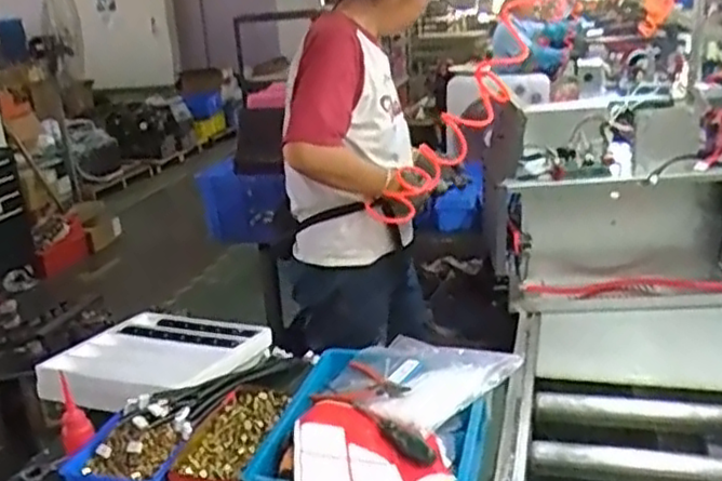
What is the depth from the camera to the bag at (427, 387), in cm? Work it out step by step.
Opposite edges: (328, 387), (521, 359)
Real size across the view ≈ 30.6 cm
Size in pixels = √((521 − 328)² + (387 − 359)²) = 195 px
Focal length ≈ 740 px
Depth = focal length × real size / size in pixels = 740 × 30.6 / 195 = 116.1 cm
